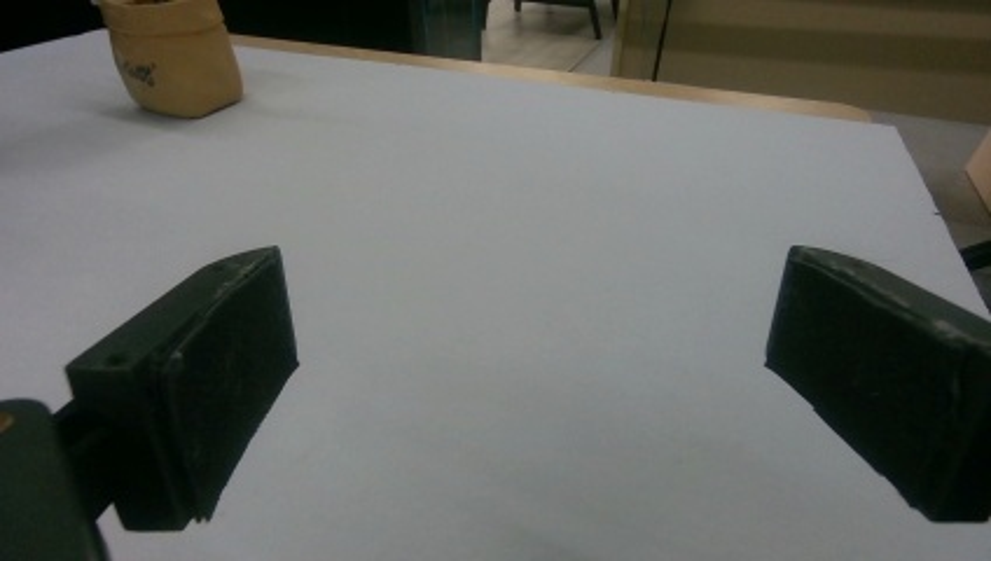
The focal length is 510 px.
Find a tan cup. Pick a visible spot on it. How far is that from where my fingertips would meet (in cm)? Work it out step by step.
Where the fingertips would meet: at (535, 310), depth ≈ 11.2 cm
Tan cup: at (169, 40), depth ≈ 34.3 cm
Forward = object depth − fingertip depth = 34.3 − 11.2 = 23.1 cm
Right of the fingertips ≈ -23.0 cm
Down from the fingertips ≈ -17.0 cm
Total distance = √(forward² + right² + down²) = √(23.1² + (-23.0)² + (-17.0)²) = 36.8 cm
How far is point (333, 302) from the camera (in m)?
0.218
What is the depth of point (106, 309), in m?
0.215
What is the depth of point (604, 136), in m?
0.345
